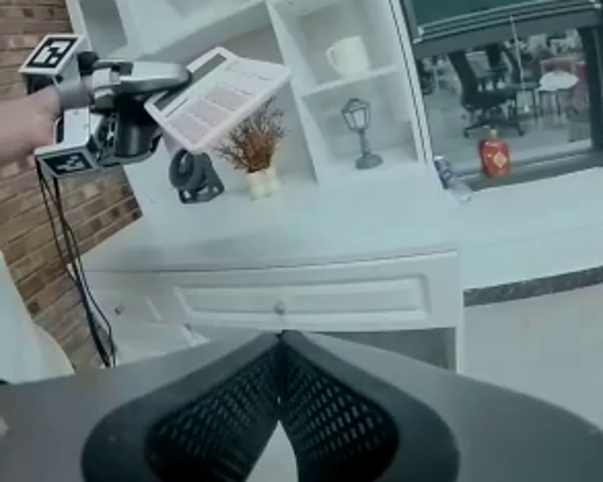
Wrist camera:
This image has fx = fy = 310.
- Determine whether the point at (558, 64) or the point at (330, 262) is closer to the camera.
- the point at (330, 262)
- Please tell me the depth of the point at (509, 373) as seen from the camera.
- around 98.5 centimetres
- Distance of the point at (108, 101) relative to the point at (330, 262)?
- around 39.5 centimetres
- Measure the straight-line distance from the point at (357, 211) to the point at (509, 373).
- around 90.2 centimetres
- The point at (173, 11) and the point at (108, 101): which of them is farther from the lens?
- the point at (173, 11)
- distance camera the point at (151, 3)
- around 76.2 centimetres
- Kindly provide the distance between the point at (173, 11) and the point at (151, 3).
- around 11.2 centimetres
